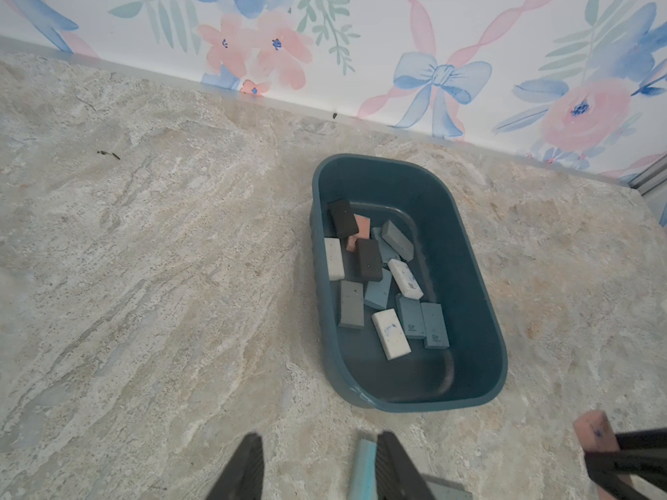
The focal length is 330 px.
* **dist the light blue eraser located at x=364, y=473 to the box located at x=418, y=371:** 10 cm
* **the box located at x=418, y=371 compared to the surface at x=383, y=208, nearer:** the box located at x=418, y=371
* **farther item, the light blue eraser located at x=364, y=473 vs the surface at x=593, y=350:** the surface at x=593, y=350
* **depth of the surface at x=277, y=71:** 47 cm
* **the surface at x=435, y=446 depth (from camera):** 30 cm
